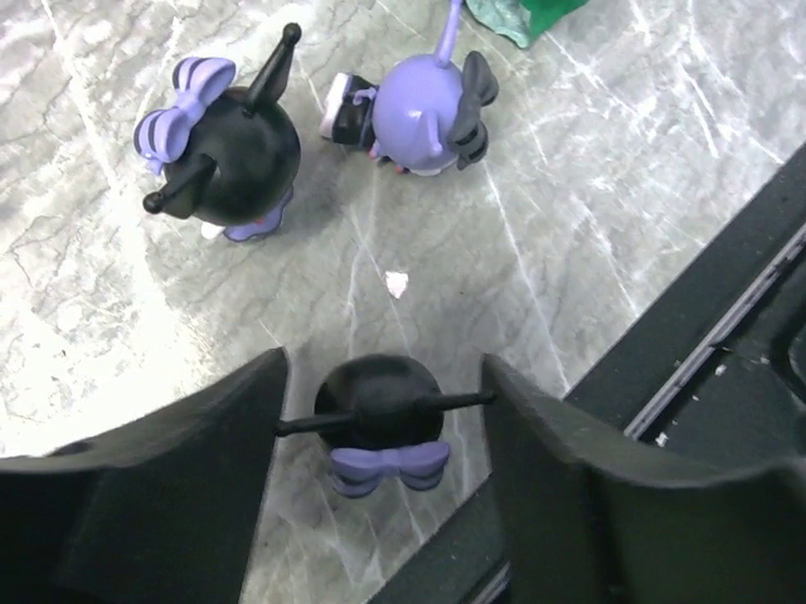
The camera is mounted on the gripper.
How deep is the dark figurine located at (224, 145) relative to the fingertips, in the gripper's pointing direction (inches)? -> 0.9 in ahead.
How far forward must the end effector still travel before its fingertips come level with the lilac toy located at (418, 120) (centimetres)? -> 5.4 cm along the approach axis.
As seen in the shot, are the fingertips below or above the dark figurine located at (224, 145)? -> The fingertips appear below the dark figurine located at (224, 145) in the shot.
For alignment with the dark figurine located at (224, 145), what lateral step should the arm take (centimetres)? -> Estimate: 3.7 cm to the left.
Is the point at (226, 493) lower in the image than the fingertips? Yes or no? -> Yes.
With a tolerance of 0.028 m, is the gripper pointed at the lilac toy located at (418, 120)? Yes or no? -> no
